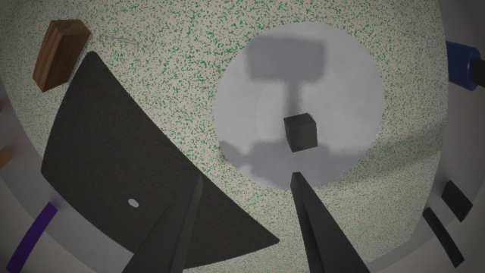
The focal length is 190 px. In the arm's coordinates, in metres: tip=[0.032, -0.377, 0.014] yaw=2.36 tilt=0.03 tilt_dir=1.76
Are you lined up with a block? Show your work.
Block: pixel (301, 132)
Going straight down, the gripper lands at: (244, 134)
Gap right in the image ≈ 0.057 m
Gap up in the image ≈ 0.015 m
Image right, in the arm's axes = (cos(yaw), sin(yaw)) = (cos(2.36), sin(2.36)) = (-0.710, 0.704)
Image up, in the arm's axes = (-sin(yaw), cos(yaw)) = (-0.704, -0.710)
Move = gap right × image right + gap up × image up = 0.057 × (-0.710, 0.704) + 0.015 × (-0.704, -0.710) = (-0.051, 0.029) m
Goal = tip + move = (0.032, -0.377) + (-0.051, 0.029) = (-0.019, -0.348) m
Length of the move = √((-0.051)² + 0.029²) = 0.059 m
Lined up (within 0.02 m)? 0.059 ≥ 0.02, so no
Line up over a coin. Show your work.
Coin: pixel (133, 202)
Going straight down, the gripper lands at: (244, 134)
Gap right in the image ≈ -0.196 m
Gap up in the image ≈ -0.139 m
Image right, in the arm's axes = (cos(yaw), sin(yaw)) = (cos(2.36), sin(2.36)) = (-0.710, 0.704)
Image up, in the arm's axes = (-sin(yaw), cos(yaw)) = (-0.704, -0.710)
Move = gap right × image right + gap up × image up = -0.196 × (-0.710, 0.704) + (-0.139) × (-0.704, -0.710) = (0.237, -0.039) m
Goal = tip + move = (0.032, -0.377) + (0.237, -0.039) = (0.269, -0.416) m
Length of the move = √(0.237² + (-0.039)²) = 0.240 m
Lined up already (within 0.02 m)? 0.240 ≥ 0.02, so no
